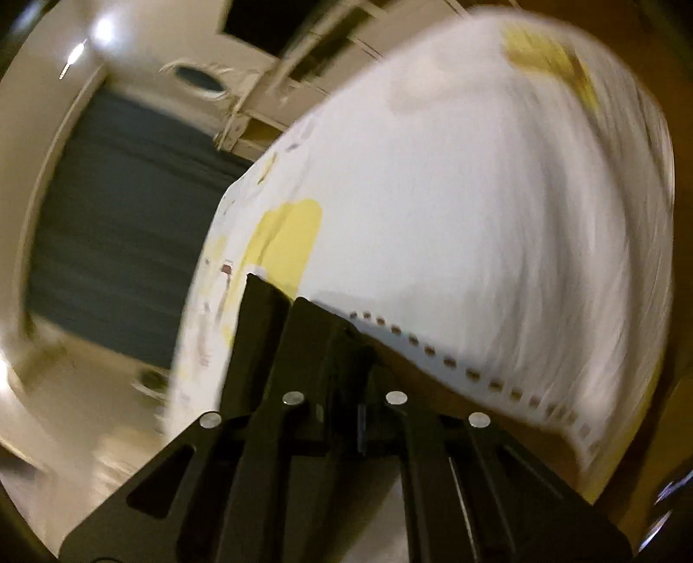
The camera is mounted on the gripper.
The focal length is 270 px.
Depth estimate for the white sheet located at (476, 216), please. Round it.
=> 11 cm.
What depth does the camera see the surface at (434, 234) at? Round it.
=> 12 cm.
Say which is more distant from the camera: the surface at (466, 196) or the surface at (240, 63).
=> The surface at (240, 63).
Which has the larger distance to the camera, the surface at (199, 116) or the surface at (390, 186)?
=> The surface at (199, 116).
What's the distance to the pants located at (448, 195) from the camera position? Round it.
=> 12 cm.
